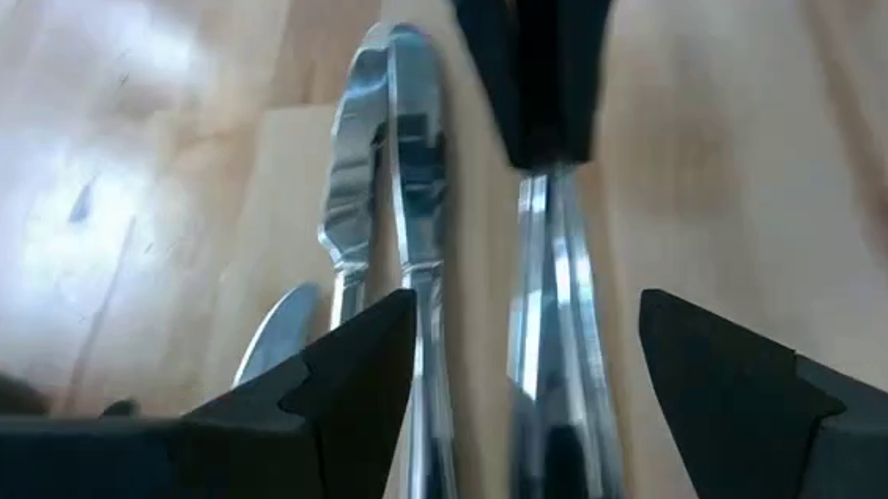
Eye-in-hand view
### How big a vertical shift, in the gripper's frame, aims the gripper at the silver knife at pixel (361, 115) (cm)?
Up 2.7 cm

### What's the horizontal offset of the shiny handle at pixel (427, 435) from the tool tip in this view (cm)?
Left 2.7 cm

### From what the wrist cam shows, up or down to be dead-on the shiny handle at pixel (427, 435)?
Down

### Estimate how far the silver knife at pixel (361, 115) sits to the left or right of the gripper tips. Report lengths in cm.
Left 5.9 cm

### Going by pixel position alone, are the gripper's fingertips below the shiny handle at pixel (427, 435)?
No

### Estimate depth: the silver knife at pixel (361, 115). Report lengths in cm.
19.7 cm

